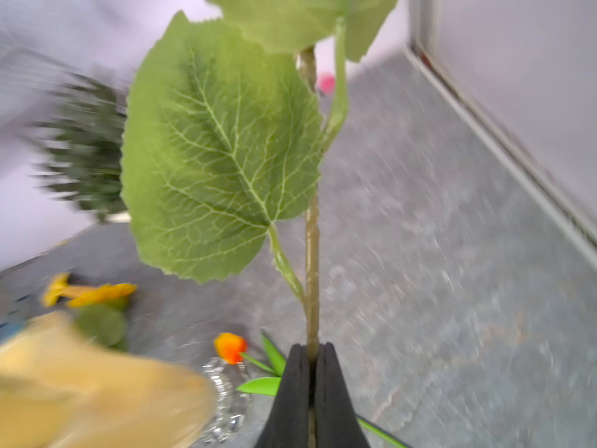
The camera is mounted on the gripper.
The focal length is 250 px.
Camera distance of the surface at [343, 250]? roughly 356 mm
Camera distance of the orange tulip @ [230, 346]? roughly 336 mm
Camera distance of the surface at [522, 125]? roughly 344 mm
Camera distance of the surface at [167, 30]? roughly 73 mm
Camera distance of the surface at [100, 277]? roughly 533 mm
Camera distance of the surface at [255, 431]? roughly 314 mm
